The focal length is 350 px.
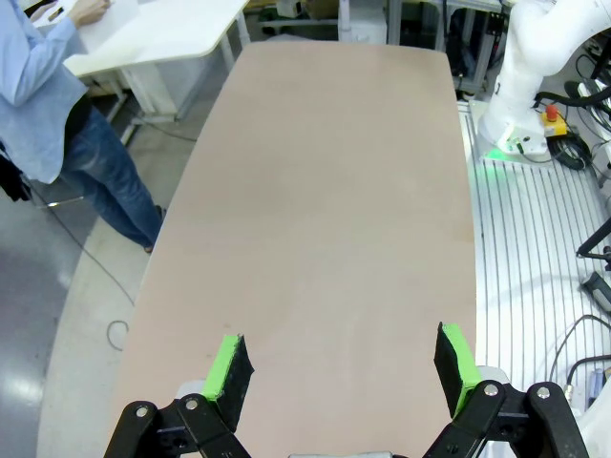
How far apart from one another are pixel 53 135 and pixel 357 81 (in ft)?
2.877

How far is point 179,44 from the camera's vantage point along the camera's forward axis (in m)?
1.057

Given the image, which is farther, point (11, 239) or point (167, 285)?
point (11, 239)

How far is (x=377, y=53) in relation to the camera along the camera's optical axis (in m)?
0.877

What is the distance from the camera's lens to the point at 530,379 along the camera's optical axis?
56.5cm

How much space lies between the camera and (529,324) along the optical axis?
2.036 feet

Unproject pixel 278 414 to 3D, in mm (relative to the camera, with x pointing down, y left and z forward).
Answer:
(273, 42, 477)

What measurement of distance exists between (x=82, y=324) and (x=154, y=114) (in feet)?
5.083

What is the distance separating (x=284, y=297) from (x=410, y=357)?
0.226 meters

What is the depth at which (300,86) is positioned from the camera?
827 millimetres

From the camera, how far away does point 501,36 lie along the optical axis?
1540 millimetres

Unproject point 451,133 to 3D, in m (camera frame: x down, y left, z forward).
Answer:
(-0.229, -0.327, 0.710)

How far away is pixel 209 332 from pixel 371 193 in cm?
39.0

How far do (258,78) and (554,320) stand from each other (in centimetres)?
94.7

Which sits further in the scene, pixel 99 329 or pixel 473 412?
pixel 99 329

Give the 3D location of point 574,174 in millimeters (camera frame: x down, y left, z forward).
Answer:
(-180, -797, 797)

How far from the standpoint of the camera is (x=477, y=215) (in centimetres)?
75.8

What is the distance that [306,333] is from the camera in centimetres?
53.6

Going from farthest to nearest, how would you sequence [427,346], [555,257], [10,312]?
1. [10,312]
2. [555,257]
3. [427,346]

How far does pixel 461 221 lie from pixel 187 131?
202.5 cm

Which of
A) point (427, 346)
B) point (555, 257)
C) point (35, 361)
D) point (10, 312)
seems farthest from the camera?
point (10, 312)

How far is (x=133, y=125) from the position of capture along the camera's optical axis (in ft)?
7.370

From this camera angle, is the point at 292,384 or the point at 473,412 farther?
the point at 292,384
